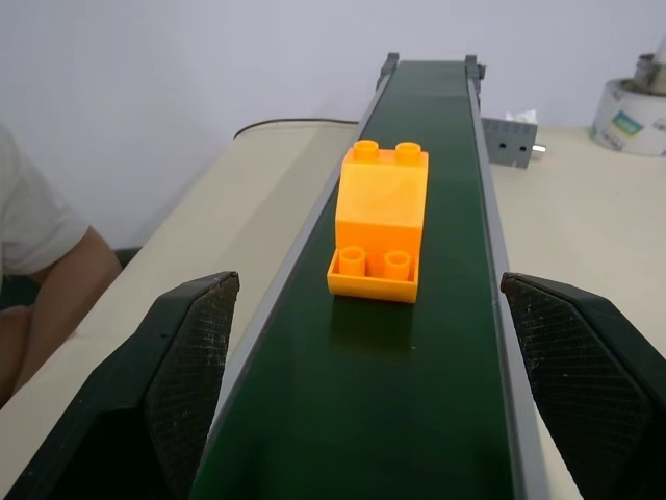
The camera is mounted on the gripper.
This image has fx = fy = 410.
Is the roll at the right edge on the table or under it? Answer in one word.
On
Depth order question: does pixel x=552, y=405 come after pixel x=45, y=218 going away from the camera?
no
Measure how much further back the block located at x=380, y=221 is relative to pixel x=551, y=395. (Unit: cm) Digits only.
5.9
What's the difference between how far pixel x=219, y=163 is and how far pixel x=257, y=358 is from the camera? (Unit: cm) Digits only.
34.0
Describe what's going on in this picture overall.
A gripper's two dark fingers reach in from the left and right, with an orange toy brick between and beyond them on a green conveyor. The conveyor runs along a pale table toward a plain, light wall. Part of a person's arm and white sleeve shows at the left, and a roll and a small grey box sit at the right.
Please tell me the depth of pixel x=246, y=354 as seen from the camera. (Unit: cm) Digits only.
12.9
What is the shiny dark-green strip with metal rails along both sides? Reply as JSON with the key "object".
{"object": "conveyor belt"}
